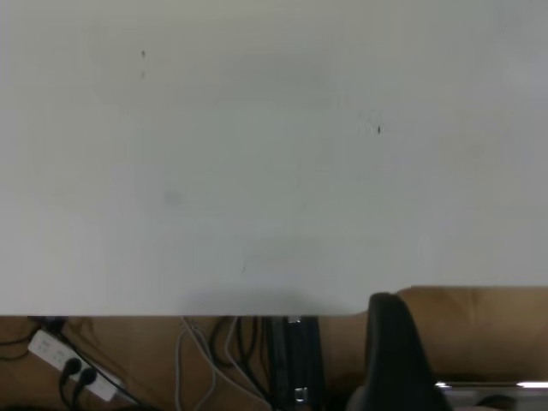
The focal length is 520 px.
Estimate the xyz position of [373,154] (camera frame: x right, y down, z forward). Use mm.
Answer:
(80, -49, 446)

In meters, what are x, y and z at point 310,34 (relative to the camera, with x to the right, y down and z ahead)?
(0.027, -0.154, 0.458)

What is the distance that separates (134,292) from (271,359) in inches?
33.49

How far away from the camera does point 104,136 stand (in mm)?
446

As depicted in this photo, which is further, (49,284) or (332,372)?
(332,372)

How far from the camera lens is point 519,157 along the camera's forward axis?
0.447 metres

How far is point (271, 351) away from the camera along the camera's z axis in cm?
123.1

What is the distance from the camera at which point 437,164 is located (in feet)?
1.462

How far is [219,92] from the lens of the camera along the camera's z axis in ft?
1.481

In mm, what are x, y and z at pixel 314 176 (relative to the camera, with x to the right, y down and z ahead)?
(30, -30, 444)

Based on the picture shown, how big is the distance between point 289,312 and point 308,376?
852 millimetres

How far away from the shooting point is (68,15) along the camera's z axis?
0.458m

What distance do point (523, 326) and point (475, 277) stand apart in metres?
0.921

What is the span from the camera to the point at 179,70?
45.3cm

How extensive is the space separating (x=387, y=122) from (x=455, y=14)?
0.376 feet

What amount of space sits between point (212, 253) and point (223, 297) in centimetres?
3.8

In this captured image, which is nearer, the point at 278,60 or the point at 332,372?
the point at 278,60

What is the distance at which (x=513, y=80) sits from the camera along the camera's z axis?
0.455 metres

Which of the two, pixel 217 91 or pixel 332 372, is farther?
pixel 332 372

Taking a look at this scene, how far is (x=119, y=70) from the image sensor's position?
0.453 m

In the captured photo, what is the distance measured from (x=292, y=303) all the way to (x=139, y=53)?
25.1cm
